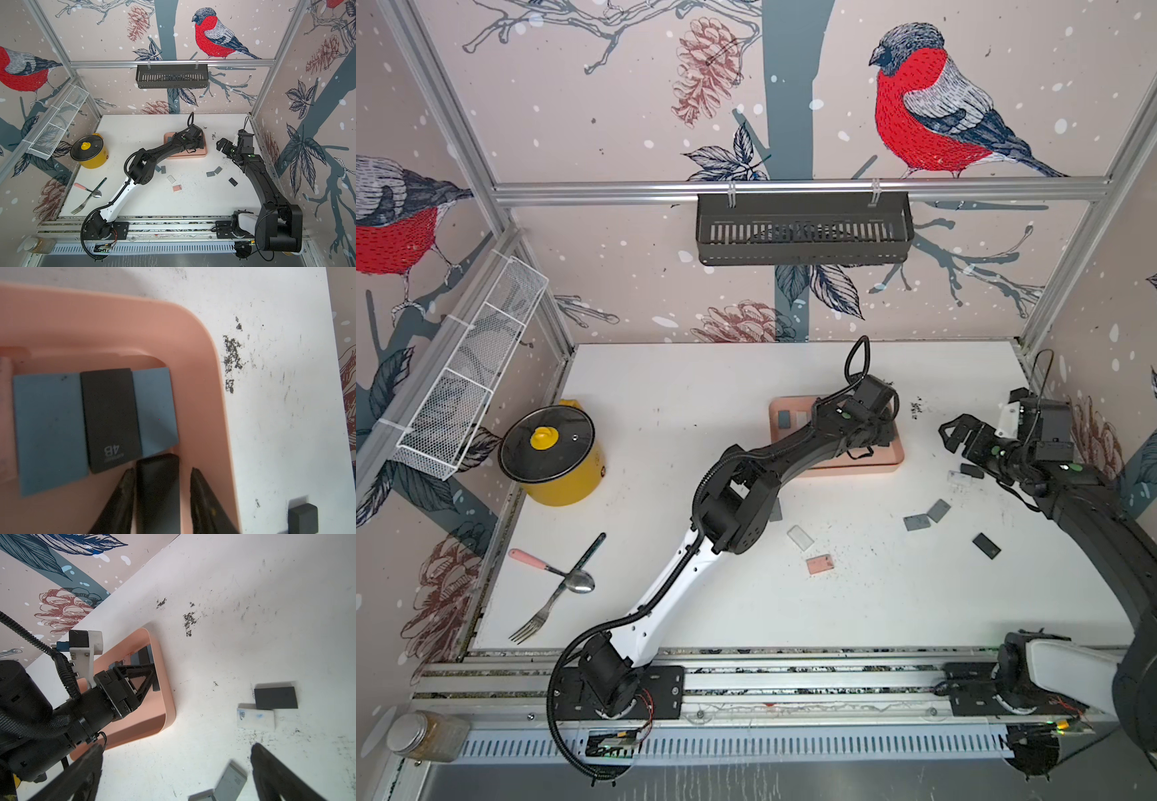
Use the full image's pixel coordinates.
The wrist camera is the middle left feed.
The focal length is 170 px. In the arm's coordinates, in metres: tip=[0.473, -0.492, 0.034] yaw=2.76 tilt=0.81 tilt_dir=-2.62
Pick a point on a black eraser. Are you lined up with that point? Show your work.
Black eraser: at (156, 493)
Where the gripper would land if it went straight down: (158, 475)
Offset right in the picture ~ -0.001 m
Offset up in the picture ~ -0.008 m
Picture right, in the arm's axes = (cos(yaw), sin(yaw)) = (cos(2.76), sin(2.76)) = (-0.928, 0.372)
Picture up, in the arm's axes = (-sin(yaw), cos(yaw)) = (-0.372, -0.928)
Move = offset right * picture right + offset up * picture up = -0.001 * (-0.928, 0.372) + (-0.008) * (-0.372, -0.928) = (0.004, 0.007) m
Target = tip + move = (0.473, -0.492) + (0.004, 0.007) = (0.477, -0.485) m
Length of the move = sqrt(0.004**2 + 0.007**2) = 0.008 m
Lined up (within 0.02 m)? 0.008 < 0.02, so yes
